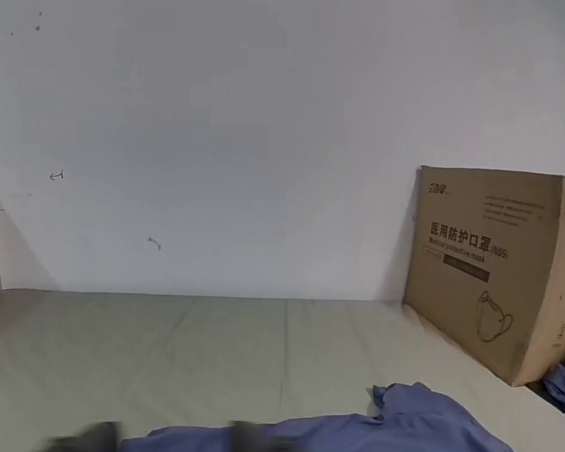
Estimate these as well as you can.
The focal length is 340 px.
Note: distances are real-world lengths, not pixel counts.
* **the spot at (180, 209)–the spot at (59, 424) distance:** 0.763 meters
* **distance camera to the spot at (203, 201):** 1.057 meters
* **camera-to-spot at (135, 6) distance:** 0.913 meters
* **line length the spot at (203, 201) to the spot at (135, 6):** 0.709 meters
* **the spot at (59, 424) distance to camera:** 0.367 meters
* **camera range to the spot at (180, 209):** 1.041 meters
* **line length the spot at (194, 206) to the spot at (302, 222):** 0.362 meters
